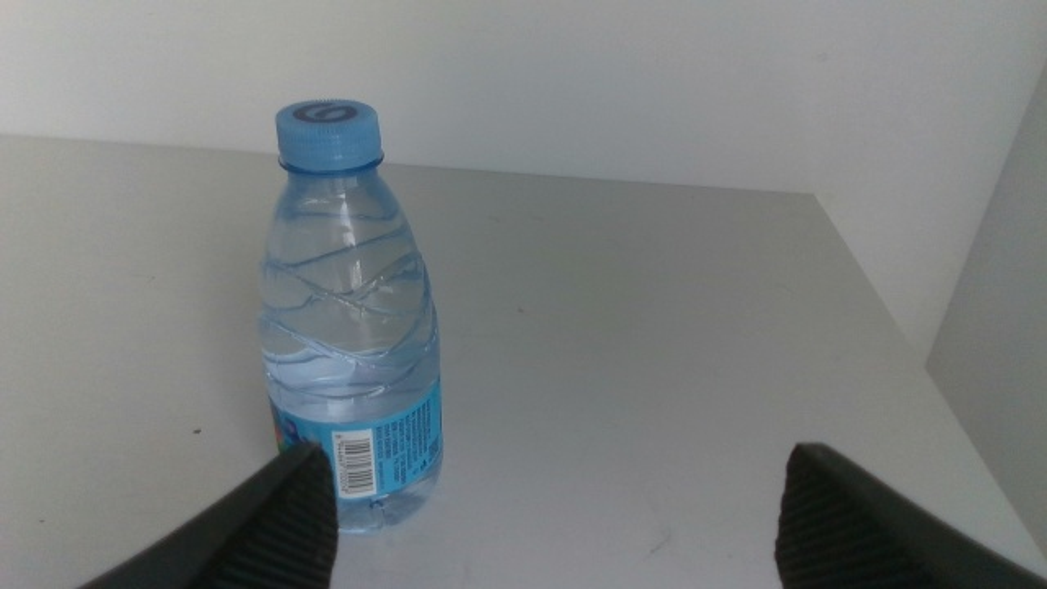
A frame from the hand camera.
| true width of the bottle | 0.061 metres. |
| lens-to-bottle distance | 0.243 metres. |
